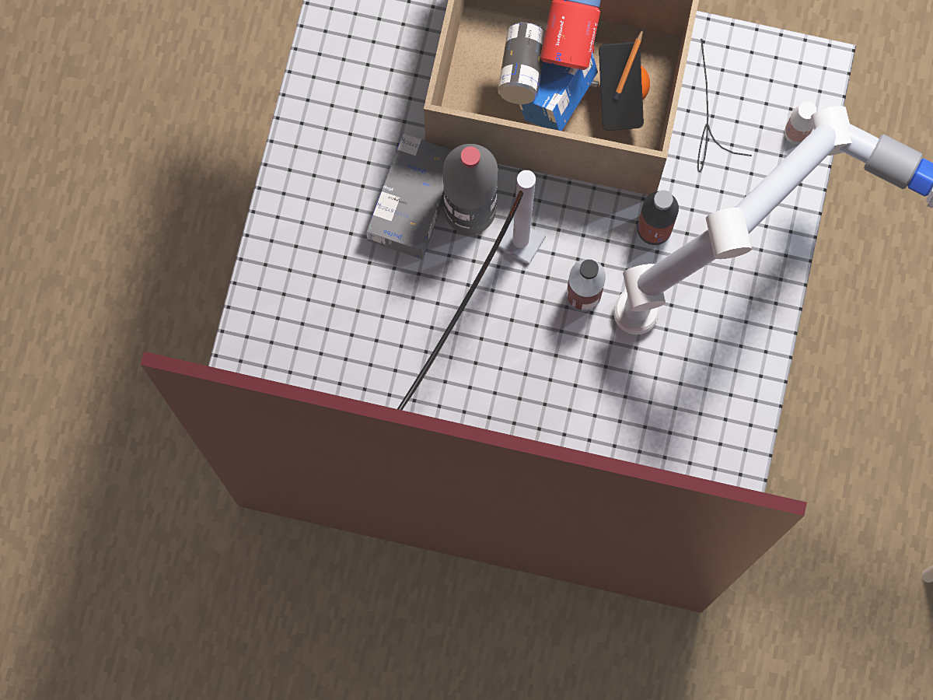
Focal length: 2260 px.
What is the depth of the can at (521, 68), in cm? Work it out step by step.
Physical size ~ 13.4 cm
Edge pixels: (516, 102), (528, 23)
Size in the image = sqrt((528 - 516)**2 + (102 - 23)**2) = 80 px
Distance = focal length * physical size / size in the image = 2260 * 13.4 / 80 = 378.6 cm
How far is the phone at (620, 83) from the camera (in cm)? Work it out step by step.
Physical size ~ 14.6 cm
Edge pixels: (619, 42), (623, 129)
Size in the image = sqrt((623 - 619)**2 + (129 - 42)**2) = 87 px
Distance = focal length * physical size / size in the image = 2260 * 14.6 / 87 = 379.3 cm
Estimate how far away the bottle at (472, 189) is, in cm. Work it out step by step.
Physical size ~ 8.5 cm
Edge pixels: (443, 189), (496, 189)
Size in the image = 496 - 443 = 53 px
Distance = focal length * physical size / size in the image = 2260 * 8.5 / 53 = 362.5 cm
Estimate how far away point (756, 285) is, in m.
3.813
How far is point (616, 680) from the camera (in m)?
4.570
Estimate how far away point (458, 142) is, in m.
3.788
